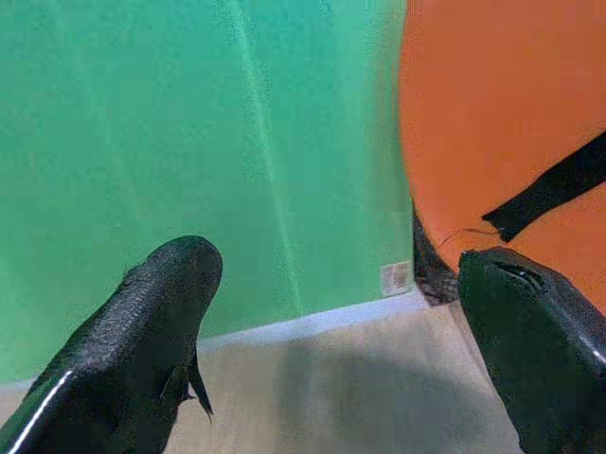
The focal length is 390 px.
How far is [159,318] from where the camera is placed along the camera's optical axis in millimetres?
66

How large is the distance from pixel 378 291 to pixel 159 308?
247 mm

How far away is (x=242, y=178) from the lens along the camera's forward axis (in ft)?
0.791

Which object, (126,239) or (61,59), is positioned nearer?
(61,59)

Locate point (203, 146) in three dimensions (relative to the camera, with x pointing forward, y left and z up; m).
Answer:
(0.228, 0.061, 0.047)

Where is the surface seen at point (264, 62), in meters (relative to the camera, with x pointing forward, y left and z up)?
(0.213, 0.023, 0.091)

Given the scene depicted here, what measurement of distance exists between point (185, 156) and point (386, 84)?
0.127m

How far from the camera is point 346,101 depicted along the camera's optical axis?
9.07 inches

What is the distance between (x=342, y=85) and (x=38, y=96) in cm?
16.5

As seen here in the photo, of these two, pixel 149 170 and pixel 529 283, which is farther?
pixel 149 170

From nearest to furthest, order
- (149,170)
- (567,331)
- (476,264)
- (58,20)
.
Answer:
(567,331) → (476,264) → (58,20) → (149,170)

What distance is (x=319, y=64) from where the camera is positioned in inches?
8.61

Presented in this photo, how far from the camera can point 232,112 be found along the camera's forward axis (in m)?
0.222

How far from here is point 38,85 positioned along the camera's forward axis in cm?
20.2

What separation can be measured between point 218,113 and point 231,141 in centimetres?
1.8

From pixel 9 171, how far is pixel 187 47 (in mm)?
124

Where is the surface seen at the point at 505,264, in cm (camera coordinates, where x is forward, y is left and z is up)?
(8.2, -4.2, -0.8)

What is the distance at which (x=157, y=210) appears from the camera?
0.241 meters

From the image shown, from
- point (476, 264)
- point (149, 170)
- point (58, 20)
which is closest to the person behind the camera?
point (476, 264)

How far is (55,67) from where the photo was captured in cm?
19.9

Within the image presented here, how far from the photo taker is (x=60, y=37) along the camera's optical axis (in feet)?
0.634

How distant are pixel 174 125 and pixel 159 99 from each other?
0.61 inches

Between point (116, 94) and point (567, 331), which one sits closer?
point (567, 331)
